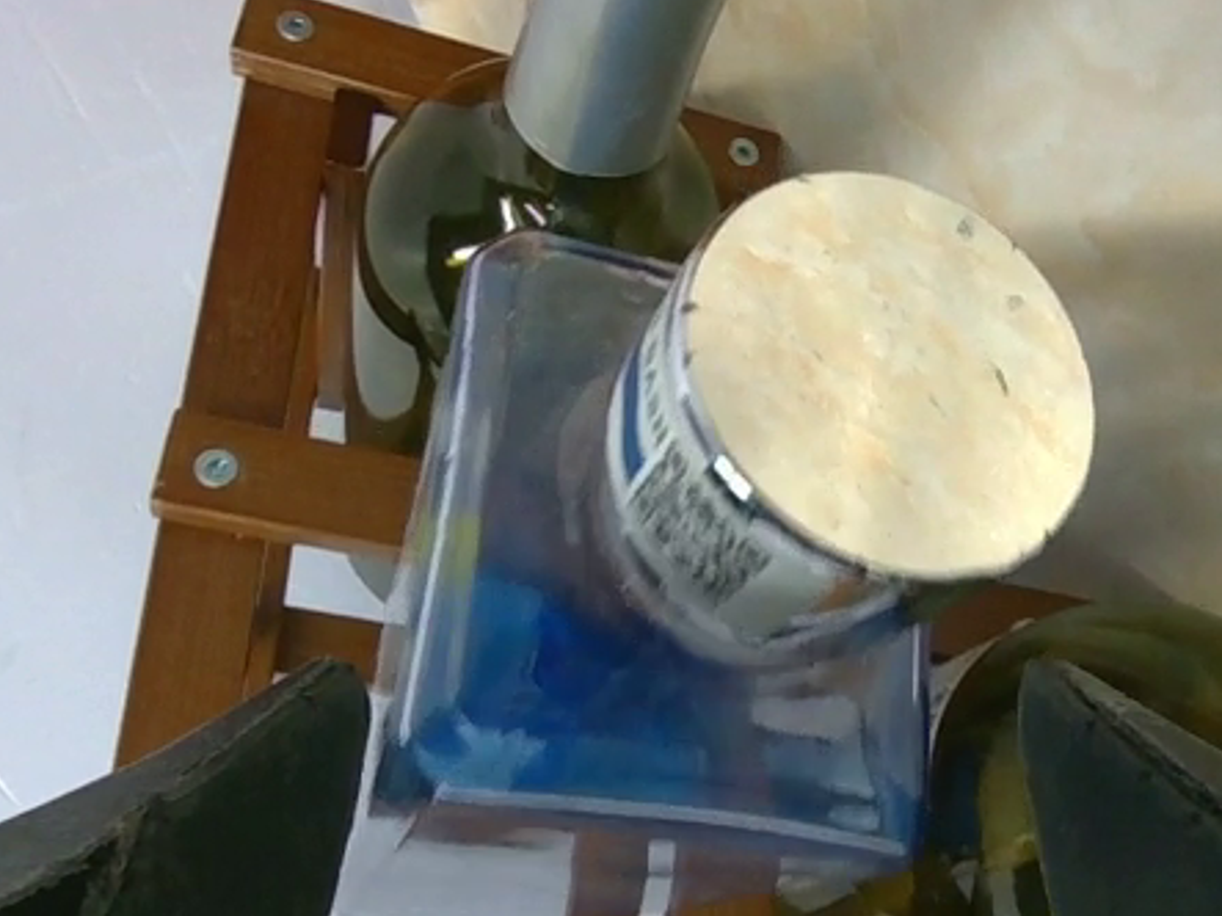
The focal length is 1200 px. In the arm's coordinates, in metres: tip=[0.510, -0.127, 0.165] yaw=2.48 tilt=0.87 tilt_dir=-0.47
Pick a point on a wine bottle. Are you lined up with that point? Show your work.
Wine bottle: pixel (544, 147)
Going straight down, the gripper lands at: (689, 695)
Error right in the image ≈ -0.087 m
Error up in the image ≈ 0.006 m
Image right, in the arm's axes = (cos(yaw), sin(yaw)) = (cos(2.48), sin(2.48)) = (-0.789, 0.614)
Image up, in the arm's axes = (-sin(yaw), cos(yaw)) = (-0.614, -0.789)
Move = error right * image right + error up * image up = -0.087 * (-0.789, 0.614) + 0.006 * (-0.614, -0.789) = (0.065, -0.058) m
New position = tip + move = (0.510, -0.127) + (0.065, -0.058) = (0.575, -0.185) m
Length of the move = sqrt(0.065^2 + (-0.058)^2) = 0.087 m
Lined up (within 0.02 m)? 0.087 >= 0.02, so no
